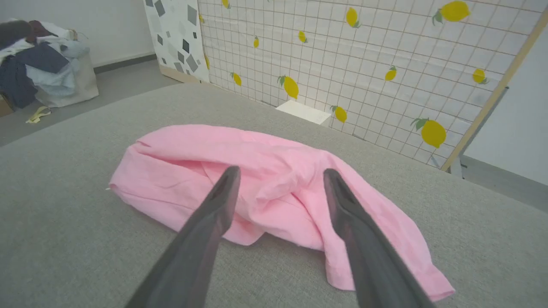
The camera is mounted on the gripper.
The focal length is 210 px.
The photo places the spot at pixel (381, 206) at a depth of 20.7 centimeters.
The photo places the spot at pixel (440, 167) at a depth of 75.1 centimeters.
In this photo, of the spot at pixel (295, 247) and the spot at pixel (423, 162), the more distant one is the spot at pixel (423, 162).
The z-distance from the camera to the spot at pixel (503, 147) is 74.2 centimeters.
